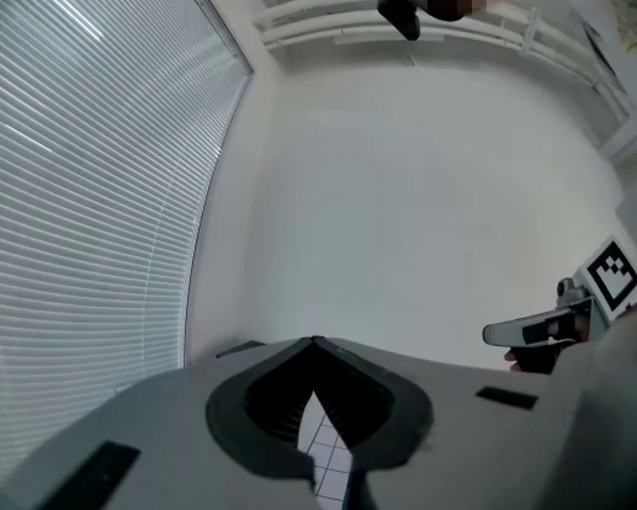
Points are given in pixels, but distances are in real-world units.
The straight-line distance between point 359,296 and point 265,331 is 17.7 inches.
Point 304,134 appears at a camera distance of 38.3 inches.
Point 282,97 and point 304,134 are 20.1 inches apart.
